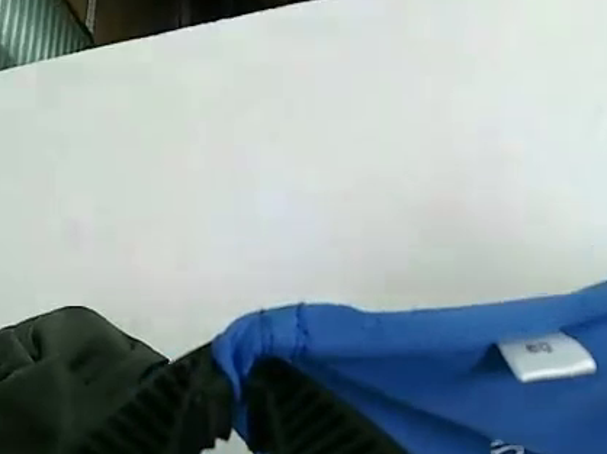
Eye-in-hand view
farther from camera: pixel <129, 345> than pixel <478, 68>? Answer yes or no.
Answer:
no
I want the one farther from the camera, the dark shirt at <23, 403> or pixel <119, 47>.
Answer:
pixel <119, 47>
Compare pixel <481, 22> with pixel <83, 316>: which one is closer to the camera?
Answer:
pixel <83, 316>
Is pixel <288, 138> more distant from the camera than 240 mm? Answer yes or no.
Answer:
yes
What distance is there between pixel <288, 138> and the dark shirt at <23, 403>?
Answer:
241 mm
